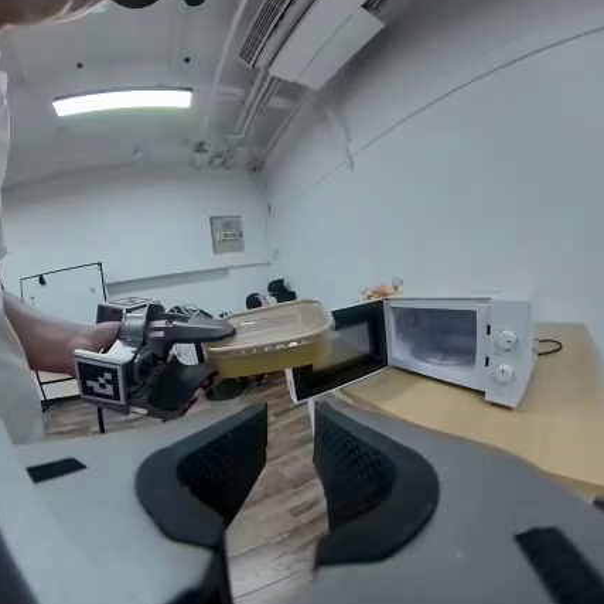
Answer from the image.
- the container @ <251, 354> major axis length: 5.4 inches
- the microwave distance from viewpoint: 21.0 inches
